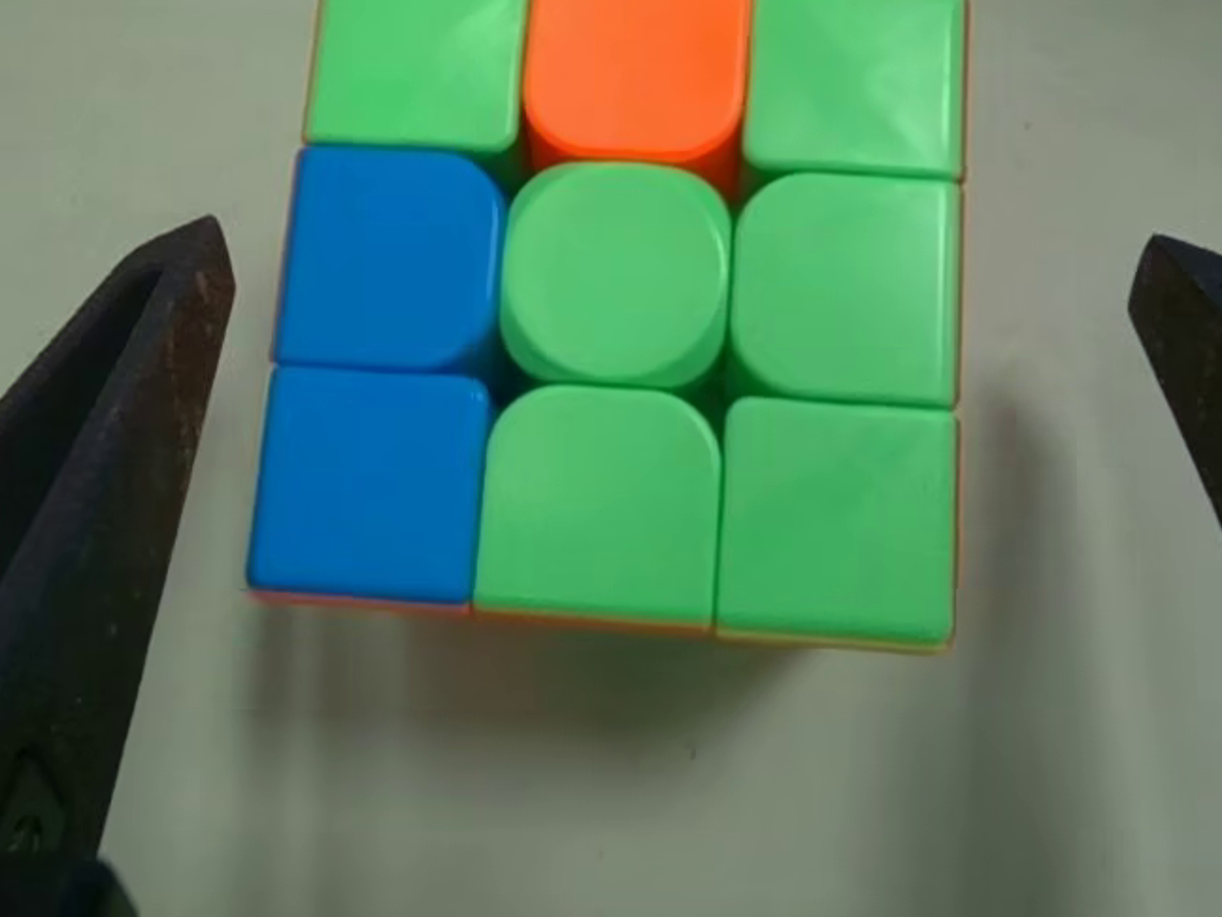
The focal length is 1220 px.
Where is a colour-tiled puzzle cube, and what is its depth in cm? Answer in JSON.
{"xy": [623, 308], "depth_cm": 9.6}
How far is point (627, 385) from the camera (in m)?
0.096
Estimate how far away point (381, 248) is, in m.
0.099
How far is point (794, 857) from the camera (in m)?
0.138
